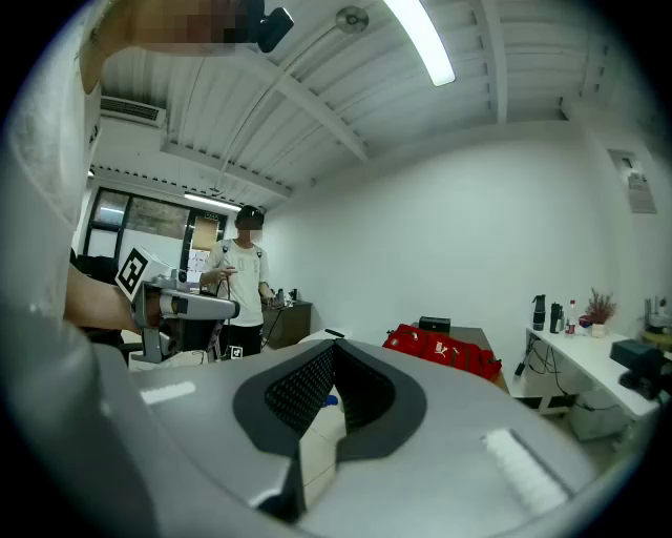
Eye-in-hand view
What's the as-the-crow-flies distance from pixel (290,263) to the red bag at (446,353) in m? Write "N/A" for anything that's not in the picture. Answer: 2.57
